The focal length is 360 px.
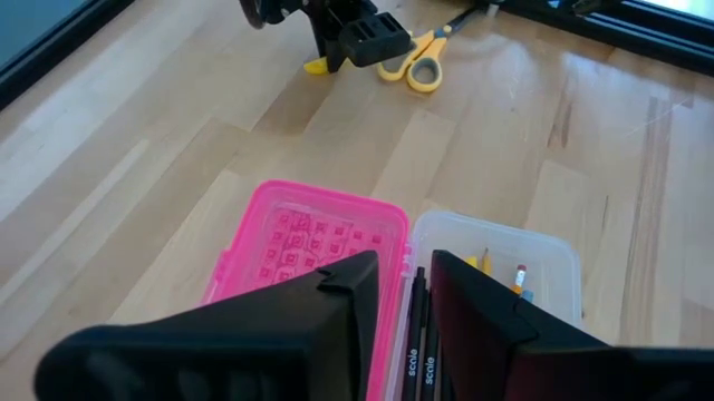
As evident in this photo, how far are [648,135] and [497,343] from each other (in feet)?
1.47

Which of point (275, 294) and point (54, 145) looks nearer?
point (275, 294)

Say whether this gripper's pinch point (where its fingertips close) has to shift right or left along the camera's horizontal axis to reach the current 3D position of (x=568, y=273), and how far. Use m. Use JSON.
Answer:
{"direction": "right", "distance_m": 0.156}

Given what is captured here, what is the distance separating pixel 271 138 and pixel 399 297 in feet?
0.67

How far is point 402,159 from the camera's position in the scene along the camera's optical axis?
1.184 ft

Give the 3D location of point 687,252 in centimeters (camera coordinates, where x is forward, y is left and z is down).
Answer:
(33.0, -30.2, 4.4)

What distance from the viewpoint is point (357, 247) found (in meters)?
0.31

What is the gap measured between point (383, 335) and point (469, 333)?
0.697 feet

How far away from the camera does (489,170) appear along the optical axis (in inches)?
14.13

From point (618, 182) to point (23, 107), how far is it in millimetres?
614

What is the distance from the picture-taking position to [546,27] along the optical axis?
1.513 feet

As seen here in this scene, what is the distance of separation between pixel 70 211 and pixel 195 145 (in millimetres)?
122

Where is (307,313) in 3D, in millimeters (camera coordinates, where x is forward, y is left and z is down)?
(57, 8, 17)

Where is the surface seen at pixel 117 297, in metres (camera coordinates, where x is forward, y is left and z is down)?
(0.289, 0.196, 0.076)

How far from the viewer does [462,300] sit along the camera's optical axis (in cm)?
7.7

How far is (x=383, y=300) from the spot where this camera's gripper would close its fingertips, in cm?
18.8

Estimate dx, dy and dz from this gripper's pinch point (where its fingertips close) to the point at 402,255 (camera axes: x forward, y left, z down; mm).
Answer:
(185, -24, 23)

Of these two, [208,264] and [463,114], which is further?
[463,114]

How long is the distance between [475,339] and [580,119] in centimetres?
40.8

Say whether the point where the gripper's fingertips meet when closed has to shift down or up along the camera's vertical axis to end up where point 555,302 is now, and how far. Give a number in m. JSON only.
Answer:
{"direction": "down", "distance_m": 0.061}

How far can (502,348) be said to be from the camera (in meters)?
0.06

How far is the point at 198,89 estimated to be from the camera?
39.2 centimetres

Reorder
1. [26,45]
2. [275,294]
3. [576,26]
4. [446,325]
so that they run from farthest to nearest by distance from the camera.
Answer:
1. [576,26]
2. [26,45]
3. [446,325]
4. [275,294]

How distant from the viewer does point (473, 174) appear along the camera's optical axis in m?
0.36

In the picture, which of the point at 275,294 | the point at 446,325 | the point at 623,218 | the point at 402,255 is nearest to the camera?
the point at 275,294

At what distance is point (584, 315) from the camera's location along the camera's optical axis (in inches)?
11.77

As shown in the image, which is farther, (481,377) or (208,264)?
(208,264)
